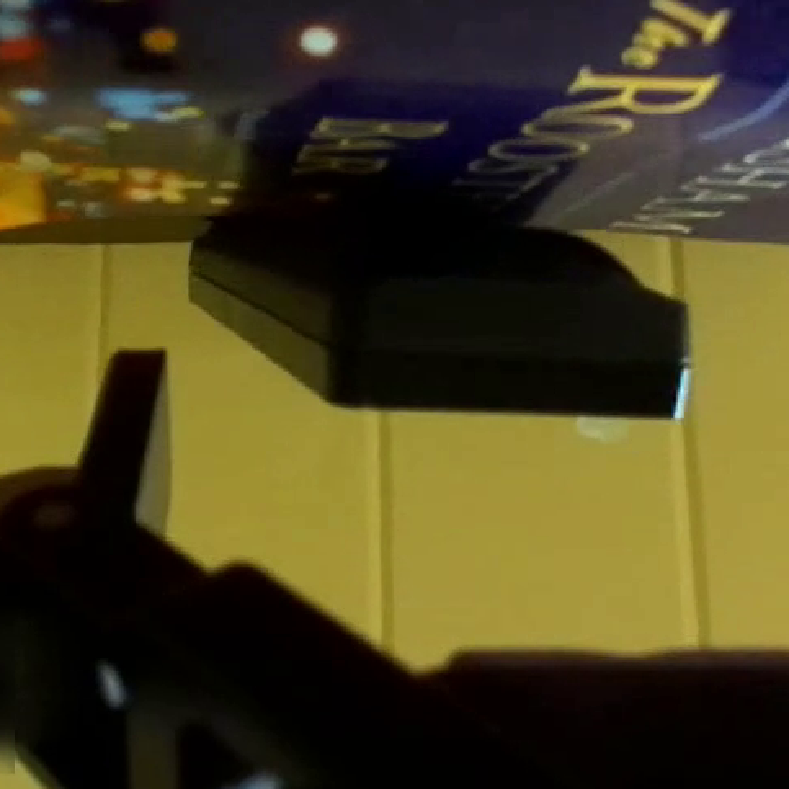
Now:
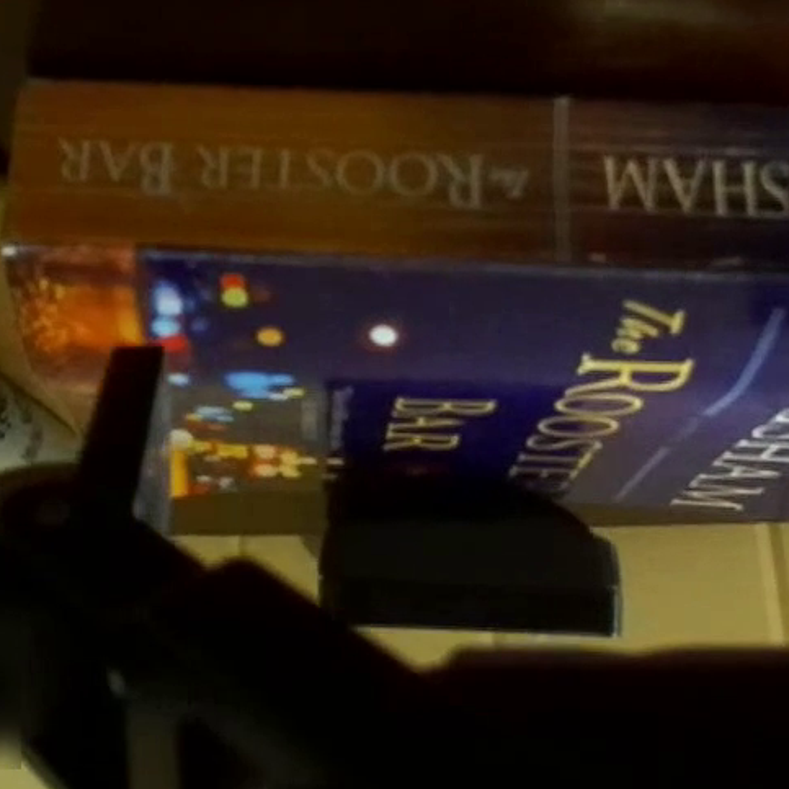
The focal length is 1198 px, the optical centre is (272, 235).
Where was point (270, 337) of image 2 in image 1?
[159, 42]
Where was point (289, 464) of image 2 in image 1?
[172, 188]
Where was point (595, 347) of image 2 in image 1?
[599, 58]
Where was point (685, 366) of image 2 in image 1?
[707, 84]
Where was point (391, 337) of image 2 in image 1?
[328, 44]
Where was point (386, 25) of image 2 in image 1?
out of view
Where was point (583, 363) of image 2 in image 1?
[579, 79]
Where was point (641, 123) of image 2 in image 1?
out of view
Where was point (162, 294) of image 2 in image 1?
out of view
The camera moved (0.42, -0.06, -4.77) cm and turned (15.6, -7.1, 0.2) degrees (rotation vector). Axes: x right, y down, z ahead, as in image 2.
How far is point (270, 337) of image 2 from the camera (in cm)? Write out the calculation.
Match in image 1: (159, 42)
Lens distortion: small
With the camera's turn undone = (159, 42) rotated by (-15.6, 7.1, -0.2) degrees = (309, 371)
Shift in x = 309 − 270 = 39 px
Pixels from centre = 309 − 272 = 37 px
Depth = (focal length × move right − pixels from centre × move ahead) / shift = (1198 × 0.42 − 37 × (-4.77)) / 39 = (503.16 − (-176.49)) / 39 = 679.65 / 39 = 17.4 cm
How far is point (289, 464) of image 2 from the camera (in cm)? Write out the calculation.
Match in image 1: (172, 188)
Lens distortion: small
With the camera's turn undone = (172, 188) rotated by (-15.6, 7.1, -0.2) degrees = (321, 520)
Shift in y = 520 − 464 = 56 px
Pixels from centre = 520 − 235 = 285 px
Depth = (focal length × move down − pixels from centre × move ahead) / shift = (1198 × (-0.06) − 285 × (-4.77)) / 56 = (-71.88 − (-1359.45)) / 56 = 1287.57 / 56 = 23.0 cm
